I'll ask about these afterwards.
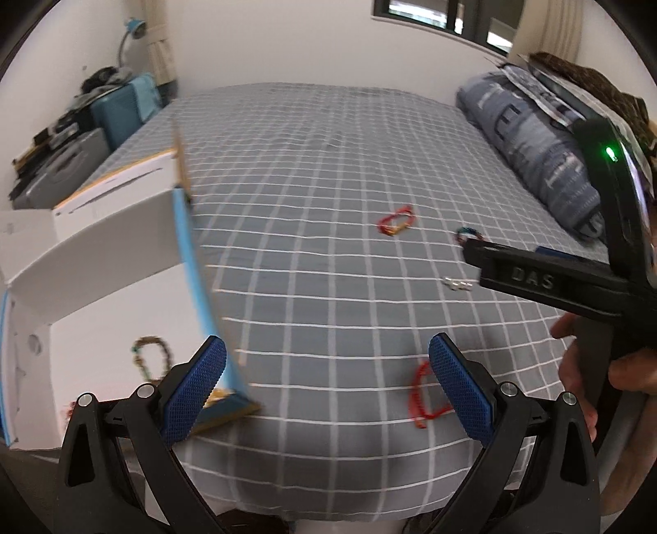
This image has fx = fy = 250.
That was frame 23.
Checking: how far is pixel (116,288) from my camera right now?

Roughly 10.7 inches.

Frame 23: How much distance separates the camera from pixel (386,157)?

23.8 inches or so.

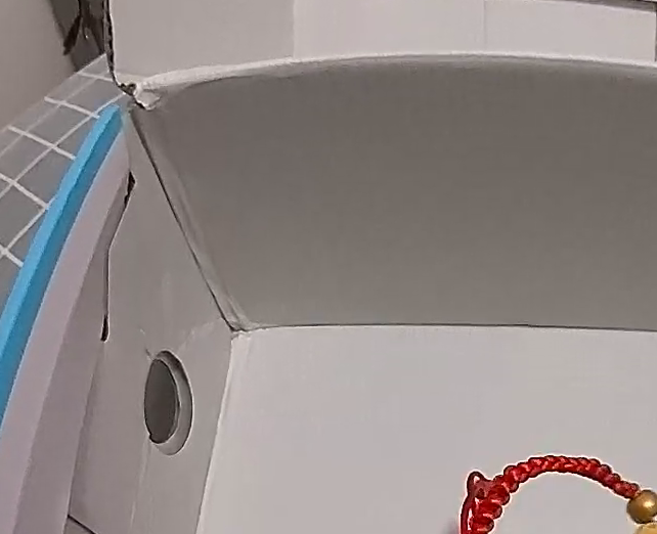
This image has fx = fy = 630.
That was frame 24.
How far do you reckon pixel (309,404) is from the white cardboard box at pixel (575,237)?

Estimated: 4.5 inches.

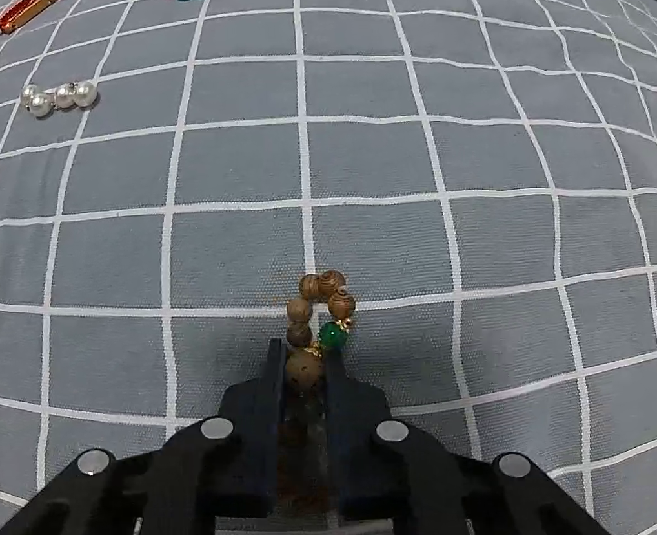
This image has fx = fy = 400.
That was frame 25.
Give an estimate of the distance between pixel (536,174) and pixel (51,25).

The distance is about 11.4 inches.

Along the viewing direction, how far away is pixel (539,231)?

5.4 inches.

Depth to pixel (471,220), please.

Somewhere near 5.4 inches.

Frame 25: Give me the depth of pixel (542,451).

Depth: 4.4 inches.

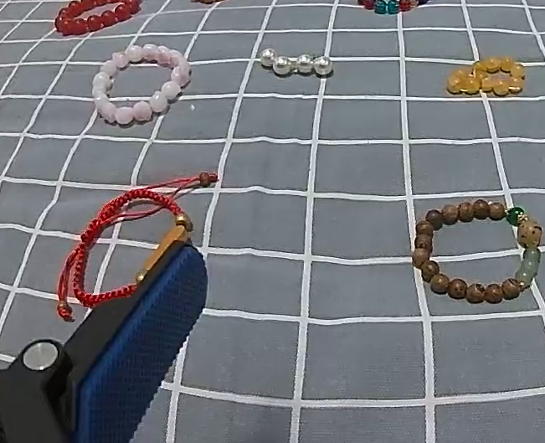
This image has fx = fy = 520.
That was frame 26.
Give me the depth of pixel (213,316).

The depth is 8.7 inches.

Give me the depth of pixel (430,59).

Pixel (430,59) sits about 12.2 inches away.

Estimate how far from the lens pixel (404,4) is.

13.8 inches.

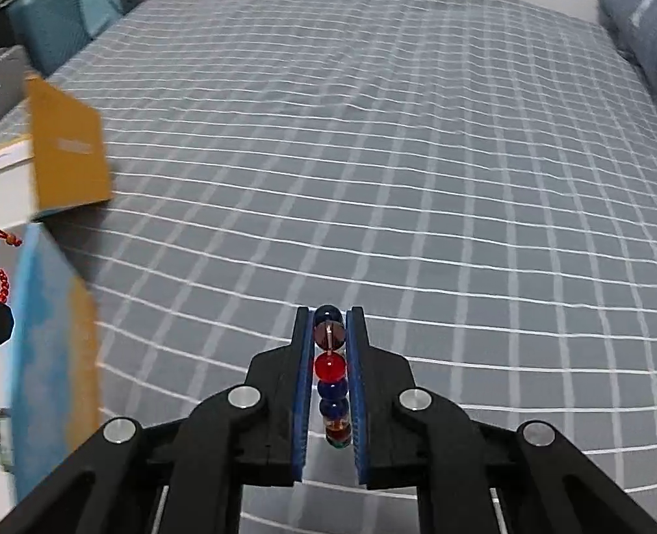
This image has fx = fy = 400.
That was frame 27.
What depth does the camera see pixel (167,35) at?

Roughly 32.9 inches.

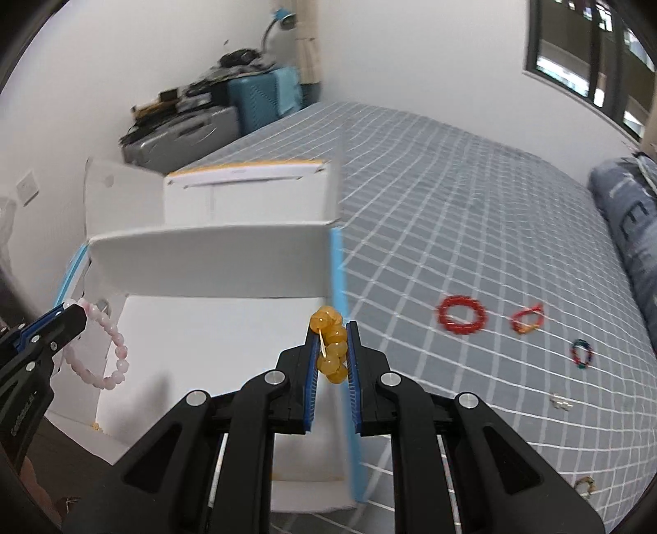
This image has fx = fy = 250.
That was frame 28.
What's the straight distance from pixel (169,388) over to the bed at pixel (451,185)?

It's about 29.9 inches.

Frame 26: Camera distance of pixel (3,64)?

Estimated at 14.9 inches.

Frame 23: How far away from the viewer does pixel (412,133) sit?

I'd estimate 29.4 inches.

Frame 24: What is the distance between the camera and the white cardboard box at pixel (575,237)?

About 7.9 inches.

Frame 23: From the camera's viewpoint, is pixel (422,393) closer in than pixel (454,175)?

Yes.

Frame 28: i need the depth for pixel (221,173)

16.8 inches.

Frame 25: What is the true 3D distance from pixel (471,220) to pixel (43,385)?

That's roughly 6.6 inches.

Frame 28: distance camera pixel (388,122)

Depth: 35.4 inches.

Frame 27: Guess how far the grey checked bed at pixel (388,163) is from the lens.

Its depth is about 19.5 inches.

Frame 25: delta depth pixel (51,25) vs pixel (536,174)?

Approximately 1.1 inches.

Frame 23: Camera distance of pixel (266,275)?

The depth is 12.7 inches.

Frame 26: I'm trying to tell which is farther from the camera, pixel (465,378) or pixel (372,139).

Pixel (372,139) is deeper.

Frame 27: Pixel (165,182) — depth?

Depth: 18.9 inches.

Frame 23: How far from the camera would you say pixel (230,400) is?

I'd say 5.8 inches.

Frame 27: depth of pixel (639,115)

It's roughly 22.9 inches from the lens.

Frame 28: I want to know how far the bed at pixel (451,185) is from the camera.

That's 24.8 inches.

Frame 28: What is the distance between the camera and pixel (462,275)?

Estimated at 14.9 inches.

